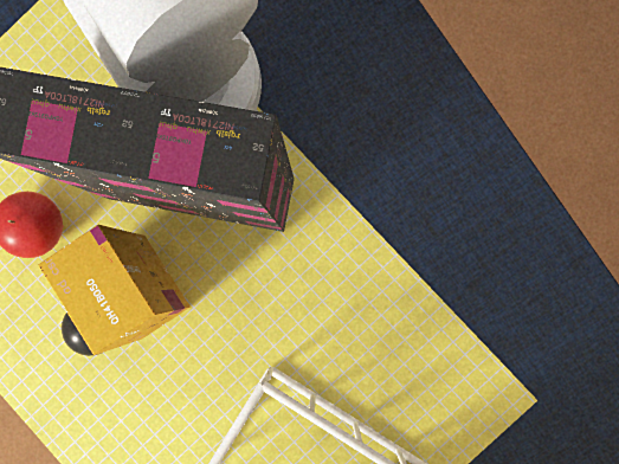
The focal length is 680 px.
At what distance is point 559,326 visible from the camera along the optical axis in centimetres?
68.6

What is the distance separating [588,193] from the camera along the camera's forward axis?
1535 millimetres

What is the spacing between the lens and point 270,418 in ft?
2.243

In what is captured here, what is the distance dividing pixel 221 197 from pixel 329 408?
0.320 m

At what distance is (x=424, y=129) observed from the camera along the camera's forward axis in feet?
2.304

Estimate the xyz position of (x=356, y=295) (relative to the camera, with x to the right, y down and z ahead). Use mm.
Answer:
(48, 65, 691)

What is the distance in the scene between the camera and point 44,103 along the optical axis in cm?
42.9

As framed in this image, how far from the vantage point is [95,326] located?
21.42 inches

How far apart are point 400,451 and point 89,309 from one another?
32.9 centimetres

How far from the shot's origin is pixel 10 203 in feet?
2.119

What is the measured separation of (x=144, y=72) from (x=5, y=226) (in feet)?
0.905

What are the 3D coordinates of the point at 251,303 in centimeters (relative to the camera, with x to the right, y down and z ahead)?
(-6.0, 7.4, 69.2)

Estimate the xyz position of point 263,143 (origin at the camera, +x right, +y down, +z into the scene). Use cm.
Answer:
(-2.9, -5.5, 42.5)

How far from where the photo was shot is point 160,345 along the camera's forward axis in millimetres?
691

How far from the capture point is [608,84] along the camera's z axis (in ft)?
5.088

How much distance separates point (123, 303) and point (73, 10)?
23.2 centimetres
